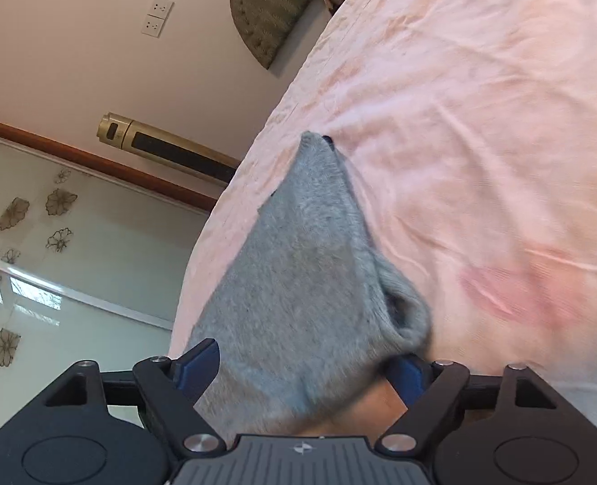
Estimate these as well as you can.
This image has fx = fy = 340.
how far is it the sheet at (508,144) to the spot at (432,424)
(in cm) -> Approx. 12.1 centimeters.
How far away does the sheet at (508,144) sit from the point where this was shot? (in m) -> Approx. 0.122 meters.
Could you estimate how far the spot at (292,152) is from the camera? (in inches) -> Approx. 15.9 inches.
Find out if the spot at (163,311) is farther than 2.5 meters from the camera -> No.
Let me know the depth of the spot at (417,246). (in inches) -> Approx. 6.3 inches.
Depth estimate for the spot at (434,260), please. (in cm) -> Approx. 14.7 centimeters.
